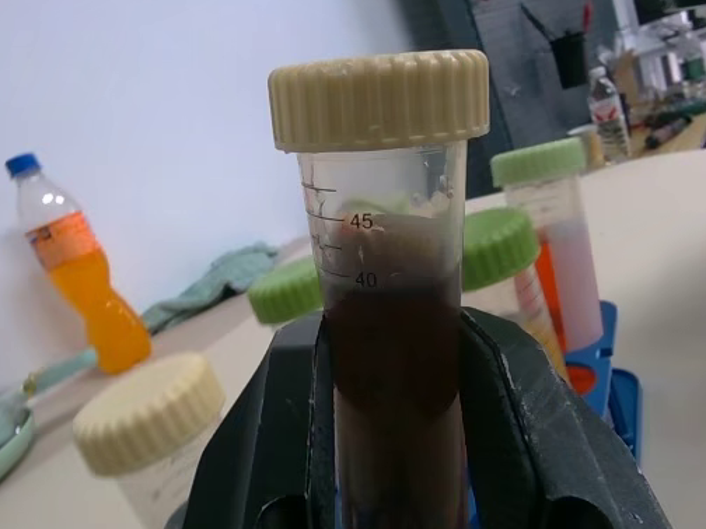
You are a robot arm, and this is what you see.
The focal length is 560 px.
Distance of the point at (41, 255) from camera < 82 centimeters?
Yes
